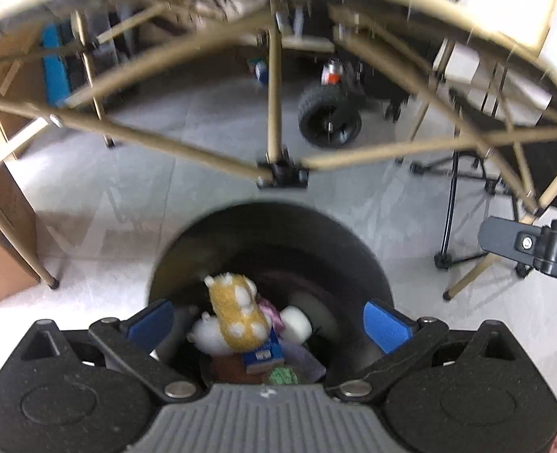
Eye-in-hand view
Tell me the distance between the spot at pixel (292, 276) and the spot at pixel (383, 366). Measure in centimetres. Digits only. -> 34.4
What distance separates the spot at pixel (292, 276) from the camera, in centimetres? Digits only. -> 41.1
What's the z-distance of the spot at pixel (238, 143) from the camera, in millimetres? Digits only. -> 781
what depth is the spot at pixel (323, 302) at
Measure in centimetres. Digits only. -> 40.2
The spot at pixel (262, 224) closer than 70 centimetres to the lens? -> yep
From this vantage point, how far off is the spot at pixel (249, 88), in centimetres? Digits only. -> 96.8
